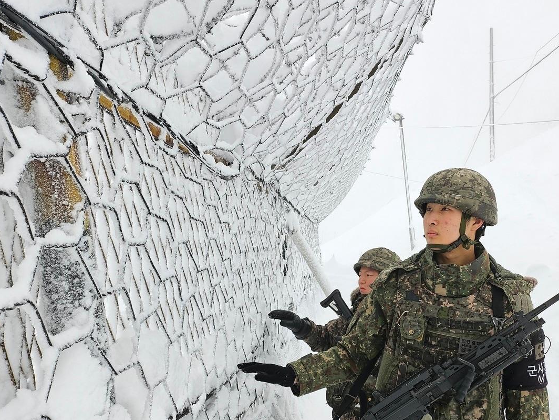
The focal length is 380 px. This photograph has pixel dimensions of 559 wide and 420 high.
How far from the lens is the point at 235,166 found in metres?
1.56

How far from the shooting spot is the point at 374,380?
69.0 inches

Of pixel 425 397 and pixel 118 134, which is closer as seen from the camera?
pixel 118 134

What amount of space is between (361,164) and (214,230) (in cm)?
398

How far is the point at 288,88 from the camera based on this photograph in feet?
5.34

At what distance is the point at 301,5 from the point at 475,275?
1059mm

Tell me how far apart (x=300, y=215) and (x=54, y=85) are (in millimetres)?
3365

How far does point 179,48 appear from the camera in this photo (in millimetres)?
851

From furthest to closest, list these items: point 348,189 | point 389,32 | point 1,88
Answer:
point 348,189, point 389,32, point 1,88

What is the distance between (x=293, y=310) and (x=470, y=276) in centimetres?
191

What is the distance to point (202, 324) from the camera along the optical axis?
4.04 feet

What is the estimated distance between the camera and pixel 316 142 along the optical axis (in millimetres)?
2287

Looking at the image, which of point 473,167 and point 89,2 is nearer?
point 89,2

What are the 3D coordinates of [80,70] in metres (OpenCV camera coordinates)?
(-0.35, -0.24, 0.69)

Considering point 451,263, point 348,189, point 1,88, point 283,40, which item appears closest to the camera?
point 1,88

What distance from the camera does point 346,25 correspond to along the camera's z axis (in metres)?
1.48

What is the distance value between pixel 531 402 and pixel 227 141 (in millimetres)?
1444

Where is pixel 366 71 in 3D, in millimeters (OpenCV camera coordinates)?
(472, -736, 2025)

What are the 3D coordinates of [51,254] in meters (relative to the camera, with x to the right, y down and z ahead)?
(-0.40, 0.08, 0.68)

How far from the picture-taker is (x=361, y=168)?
18.1 feet

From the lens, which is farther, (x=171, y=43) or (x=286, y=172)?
(x=286, y=172)

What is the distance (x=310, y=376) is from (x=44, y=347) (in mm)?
1054

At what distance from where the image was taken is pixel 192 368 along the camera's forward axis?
1095 millimetres
